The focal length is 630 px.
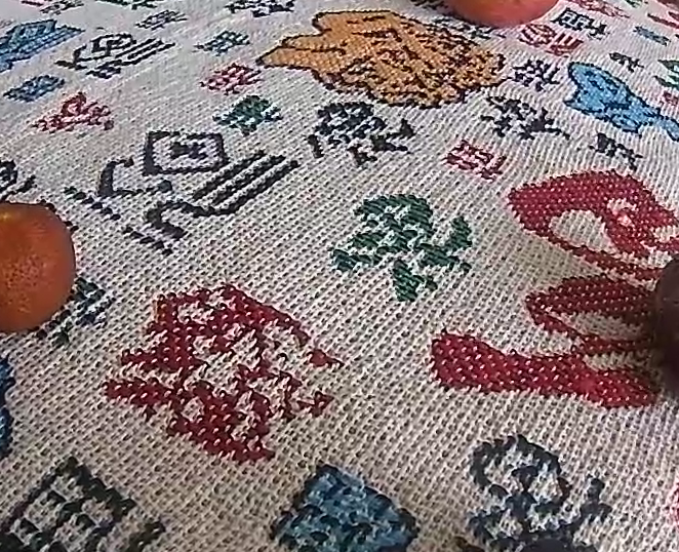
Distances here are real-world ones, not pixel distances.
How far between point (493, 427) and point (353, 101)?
139mm

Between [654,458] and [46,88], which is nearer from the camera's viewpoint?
[654,458]

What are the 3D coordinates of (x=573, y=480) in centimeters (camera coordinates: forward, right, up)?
(12.5, 5.2, -4.2)

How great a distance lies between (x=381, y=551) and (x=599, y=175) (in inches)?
6.13

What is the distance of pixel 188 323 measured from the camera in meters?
0.145

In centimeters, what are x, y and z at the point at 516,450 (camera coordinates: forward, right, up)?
(12.9, 3.9, -3.6)

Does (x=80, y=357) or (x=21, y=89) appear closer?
(x=80, y=357)

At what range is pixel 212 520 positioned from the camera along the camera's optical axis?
0.112m

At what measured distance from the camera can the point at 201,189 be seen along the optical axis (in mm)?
182

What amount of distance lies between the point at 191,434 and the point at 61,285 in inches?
1.84

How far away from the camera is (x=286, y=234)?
0.556 feet

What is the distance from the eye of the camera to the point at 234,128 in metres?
0.208

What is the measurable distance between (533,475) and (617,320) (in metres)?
0.059

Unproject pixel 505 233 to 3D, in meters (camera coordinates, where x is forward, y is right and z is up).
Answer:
(0.179, 0.048, 0.013)

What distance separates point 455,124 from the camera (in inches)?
8.74

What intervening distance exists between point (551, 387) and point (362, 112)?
12.3cm

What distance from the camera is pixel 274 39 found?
0.855 ft

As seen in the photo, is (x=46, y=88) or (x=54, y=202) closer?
(x=54, y=202)

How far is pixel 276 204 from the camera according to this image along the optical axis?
0.587 feet

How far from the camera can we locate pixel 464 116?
22.6 centimetres

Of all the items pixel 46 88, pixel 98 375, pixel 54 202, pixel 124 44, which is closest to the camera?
pixel 98 375

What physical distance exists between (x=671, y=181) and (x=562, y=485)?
140 mm

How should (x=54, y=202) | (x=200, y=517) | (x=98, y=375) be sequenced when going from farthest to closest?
(x=54, y=202) → (x=98, y=375) → (x=200, y=517)
